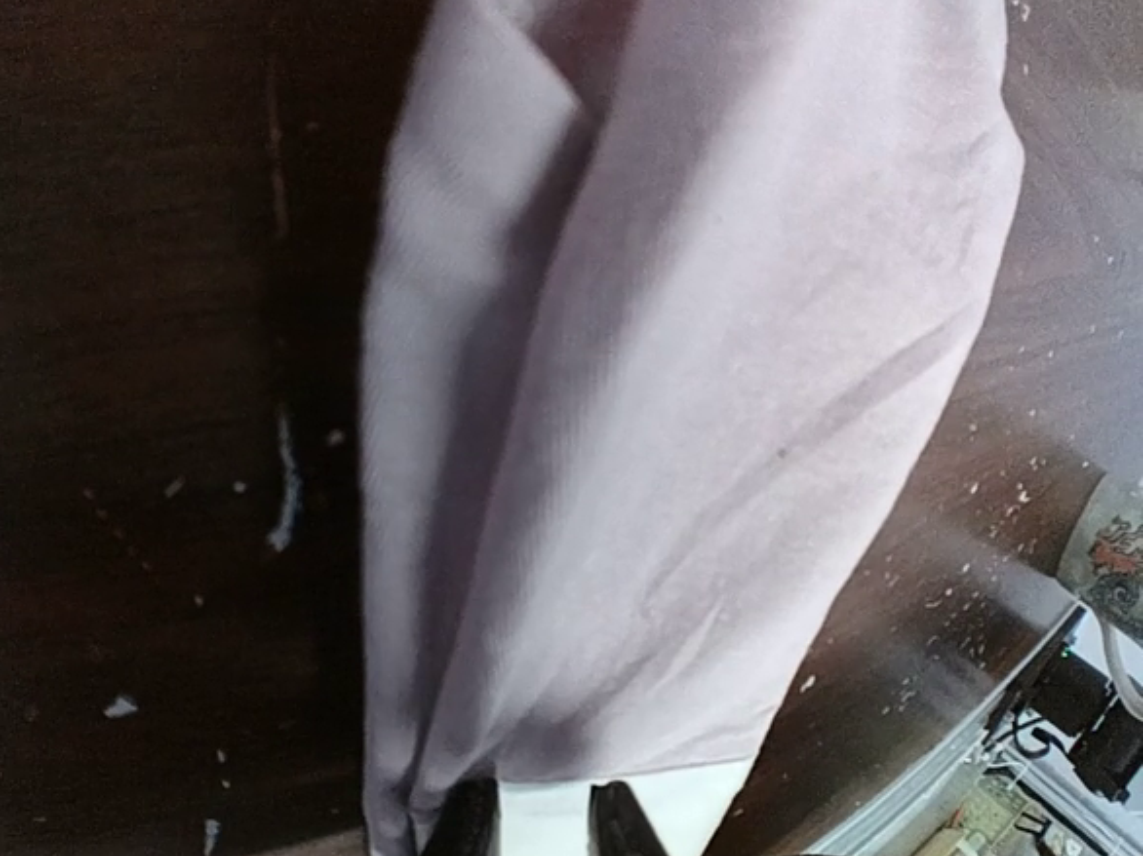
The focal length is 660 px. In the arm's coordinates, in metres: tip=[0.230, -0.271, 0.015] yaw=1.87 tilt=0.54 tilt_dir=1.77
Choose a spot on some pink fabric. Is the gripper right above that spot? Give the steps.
Pink fabric: pixel (699, 219)
Going straight down, the gripper lands at: (526, 782)
Offset right in the image ~ 0.020 m
Offset up in the image ~ 0.083 m
Image right, in the arm's axes = (cos(yaw), sin(yaw)) = (cos(1.87), sin(1.87)) = (-0.295, 0.956)
Image up, in the arm's axes = (-sin(yaw), cos(yaw)) = (-0.956, -0.295)
Move = offset right * image right + offset up * image up = 0.020 * (-0.295, 0.956) + 0.083 * (-0.956, -0.295) = (-0.085, -0.005) m
New position = tip + move = (0.230, -0.271) + (-0.085, -0.005) = (0.145, -0.276) m
Distance to move = sqrt((-0.085)**2 + (-0.005)**2) = 0.085 m
Lined up (within 0.02 m)? 0.085 >= 0.02, so no
